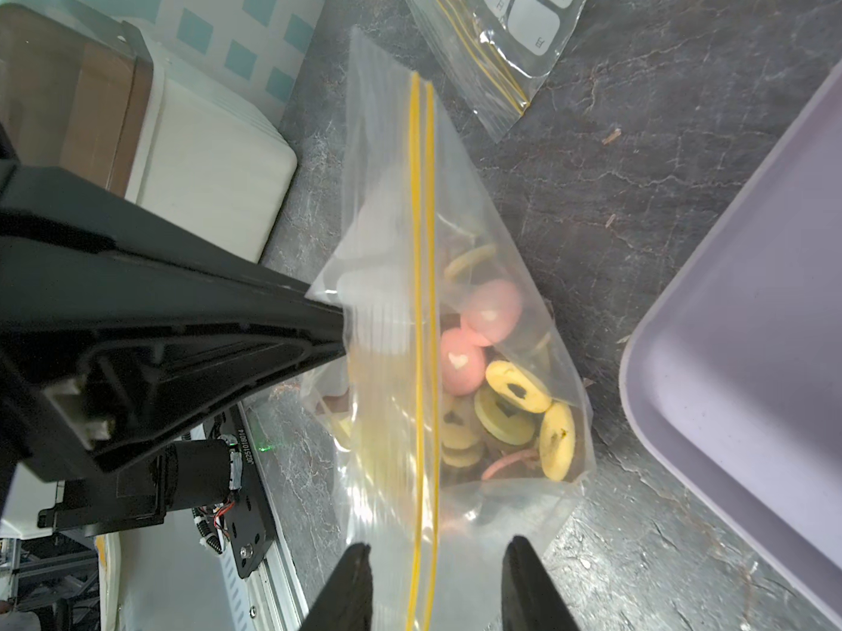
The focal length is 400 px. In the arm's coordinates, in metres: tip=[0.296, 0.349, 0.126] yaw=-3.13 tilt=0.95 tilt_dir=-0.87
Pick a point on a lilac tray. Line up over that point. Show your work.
Lilac tray: pixel (817, 371)
Where the gripper would land: (606, 512)
Error right in the picture: about 0.077 m
Error up in the picture: about 0.051 m
Picture right, in the arm's axes = (cos(yaw), sin(yaw)) = (cos(-3.13), sin(-3.13)) = (-1.000, -0.012)
Picture up, in the arm's axes = (-sin(yaw), cos(yaw)) = (0.012, -1.000)
Move = error right * picture right + error up * picture up = 0.077 * (-1.000, -0.012) + 0.051 * (0.012, -1.000) = (-0.076, -0.052) m
New position = tip + move = (0.296, 0.349) + (-0.076, -0.052) = (0.220, 0.297) m
Length of the move = sqrt((-0.076)^2 + (-0.052)^2) = 0.092 m
Lined up already (within 0.02 m)? 0.092 >= 0.02, so no
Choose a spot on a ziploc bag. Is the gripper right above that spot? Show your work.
Ziploc bag: pixel (494, 40)
Where the gripper would land: (606, 512)
Error right in the picture: about -0.032 m
Error up in the picture: about 0.239 m
Picture right, in the arm's axes = (cos(yaw), sin(yaw)) = (cos(-3.13), sin(-3.13)) = (-1.000, -0.012)
Picture up, in the arm's axes = (-sin(yaw), cos(yaw)) = (0.012, -1.000)
Move = error right * picture right + error up * picture up = -0.032 * (-1.000, -0.012) + 0.239 * (0.012, -1.000) = (0.035, -0.239) m
New position = tip + move = (0.296, 0.349) + (0.035, -0.239) = (0.331, 0.110) m
Length of the move = sqrt(0.035^2 + (-0.239)^2) = 0.242 m
Lined up (within 0.02 m)? 0.242 >= 0.02, so no
